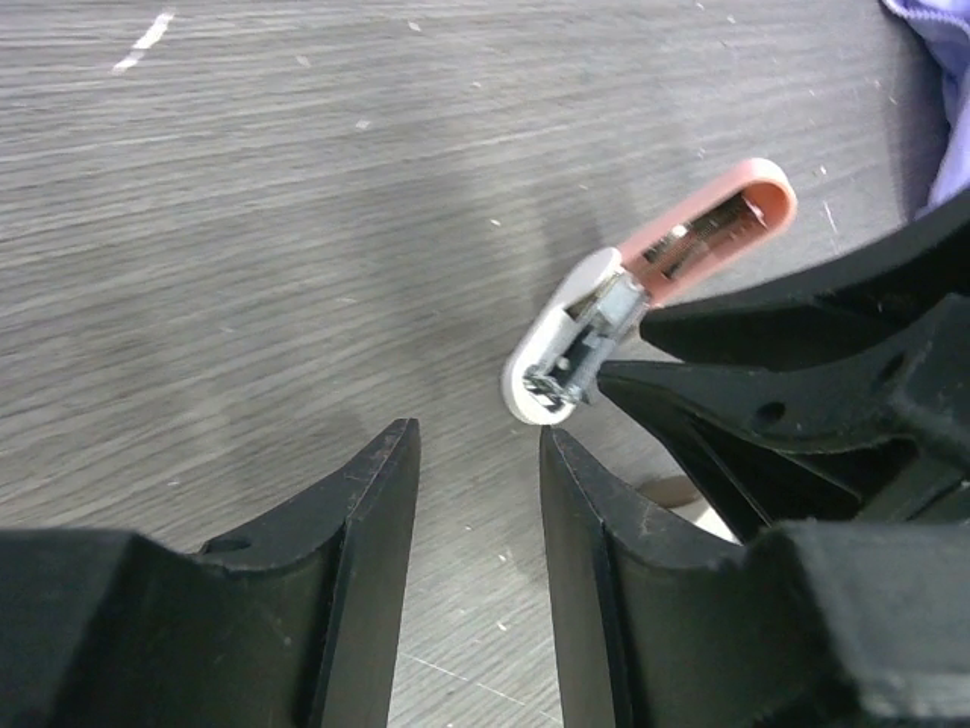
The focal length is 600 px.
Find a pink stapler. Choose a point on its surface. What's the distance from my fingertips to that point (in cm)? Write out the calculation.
Where the fingertips would meet: at (476, 434), depth ≈ 14.9 cm
Pink stapler: at (628, 279), depth ≈ 20.8 cm
Forward = object depth - fingertip depth = 20.8 - 14.9 = 5.9 cm
Right of the fingertips ≈ 5.2 cm
Down from the fingertips ≈ -4.7 cm
Total distance = √(forward² + right² + down²) = √(5.9² + 5.2² + (-4.7)²) = 9.2 cm
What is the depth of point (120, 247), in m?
0.152
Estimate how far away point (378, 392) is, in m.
0.183
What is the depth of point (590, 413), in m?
0.222
